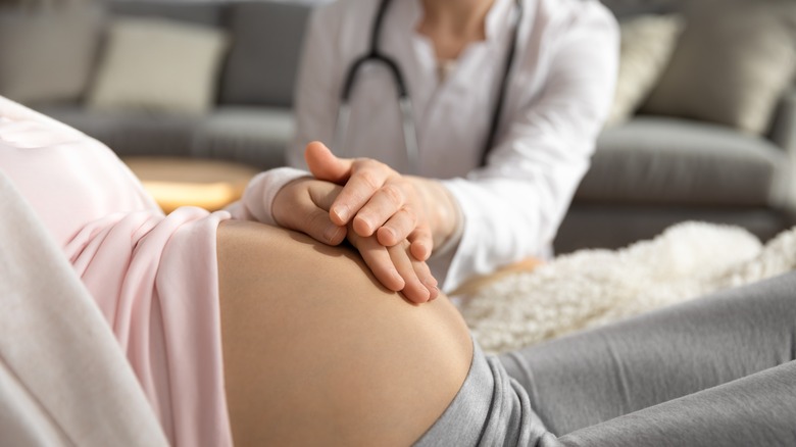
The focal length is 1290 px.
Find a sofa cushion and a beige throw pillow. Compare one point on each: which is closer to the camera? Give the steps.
Sofa cushion: pixel (680, 165), depth: about 359.8 cm
Beige throw pillow: pixel (159, 66), depth: about 448.5 cm
Comparison: 359.8 < 448.5
Closer to the camera: sofa cushion
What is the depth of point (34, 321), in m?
1.416
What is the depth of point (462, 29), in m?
2.374
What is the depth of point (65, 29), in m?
4.594
